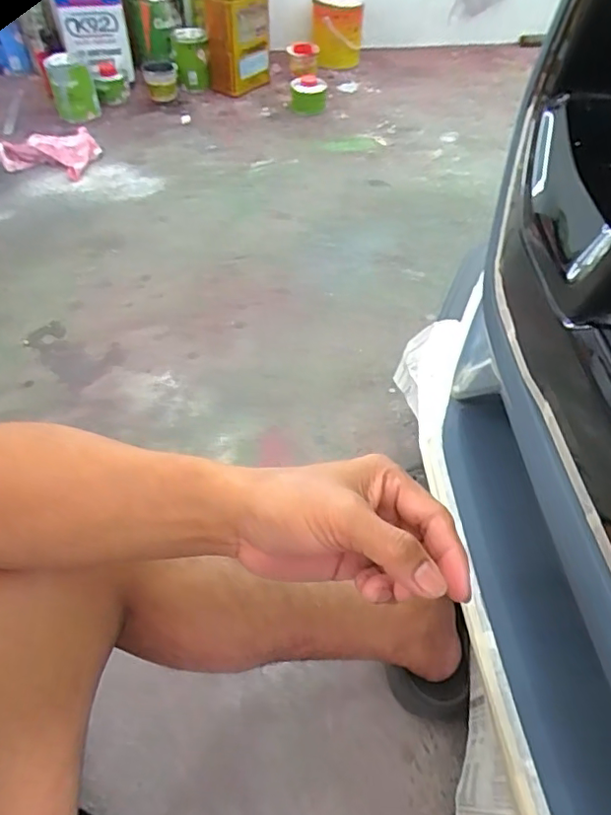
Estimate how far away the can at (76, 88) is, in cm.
146.8
